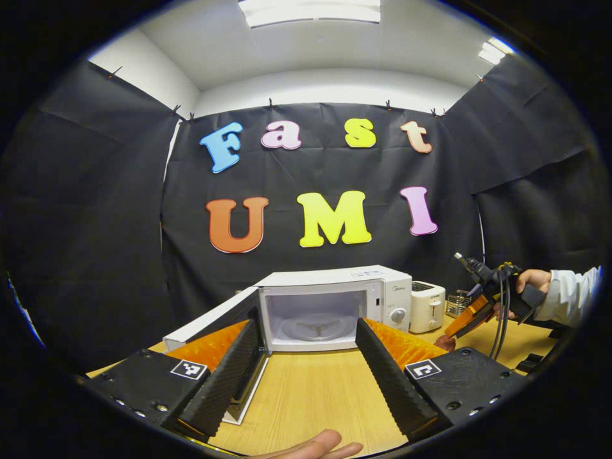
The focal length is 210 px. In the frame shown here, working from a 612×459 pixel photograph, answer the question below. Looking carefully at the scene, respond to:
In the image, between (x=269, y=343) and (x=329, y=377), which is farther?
(x=269, y=343)

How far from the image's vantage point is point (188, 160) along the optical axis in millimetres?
939

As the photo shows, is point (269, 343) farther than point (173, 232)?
No

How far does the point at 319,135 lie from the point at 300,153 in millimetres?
173

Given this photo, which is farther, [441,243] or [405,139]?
[405,139]

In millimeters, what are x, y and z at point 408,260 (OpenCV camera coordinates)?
(491, 167, 875)

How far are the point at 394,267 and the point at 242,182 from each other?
87.4 centimetres

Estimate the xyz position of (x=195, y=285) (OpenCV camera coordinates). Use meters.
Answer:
(-0.536, 0.303, 0.848)

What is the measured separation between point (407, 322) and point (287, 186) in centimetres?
82.9

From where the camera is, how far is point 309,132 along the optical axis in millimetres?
1026

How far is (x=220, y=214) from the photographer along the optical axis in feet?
3.025

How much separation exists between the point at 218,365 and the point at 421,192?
1.108 metres

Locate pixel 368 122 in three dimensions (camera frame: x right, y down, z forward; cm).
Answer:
(37.4, -74.6, 104.2)

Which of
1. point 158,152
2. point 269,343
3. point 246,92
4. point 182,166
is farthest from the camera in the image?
point 246,92

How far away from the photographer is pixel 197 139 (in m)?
0.976

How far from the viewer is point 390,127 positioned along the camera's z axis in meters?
1.030

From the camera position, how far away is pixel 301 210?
0.953 m

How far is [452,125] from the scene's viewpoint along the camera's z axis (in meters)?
0.945

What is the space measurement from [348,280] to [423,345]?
385mm

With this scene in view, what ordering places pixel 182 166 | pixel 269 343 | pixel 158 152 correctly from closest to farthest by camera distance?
pixel 269 343
pixel 158 152
pixel 182 166

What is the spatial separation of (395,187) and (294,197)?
51.6 cm

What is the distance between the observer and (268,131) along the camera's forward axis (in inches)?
40.15

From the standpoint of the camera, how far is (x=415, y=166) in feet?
3.157
